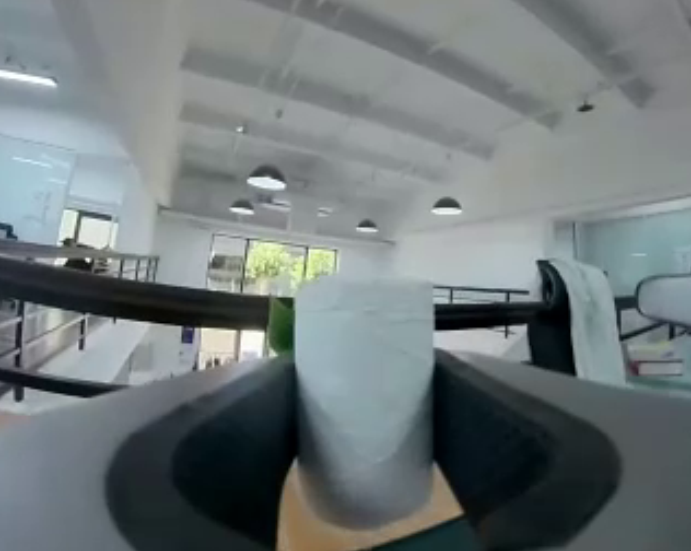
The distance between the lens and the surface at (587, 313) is 0.8 m.
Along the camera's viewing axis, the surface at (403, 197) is 6.9 m out.
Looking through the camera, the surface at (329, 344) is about 0.1 m away.
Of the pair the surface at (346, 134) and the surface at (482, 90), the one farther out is the surface at (346, 134).
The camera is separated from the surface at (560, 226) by 5.2 m.
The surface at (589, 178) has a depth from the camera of 4.1 m.
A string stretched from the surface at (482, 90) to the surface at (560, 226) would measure 3.0 m.
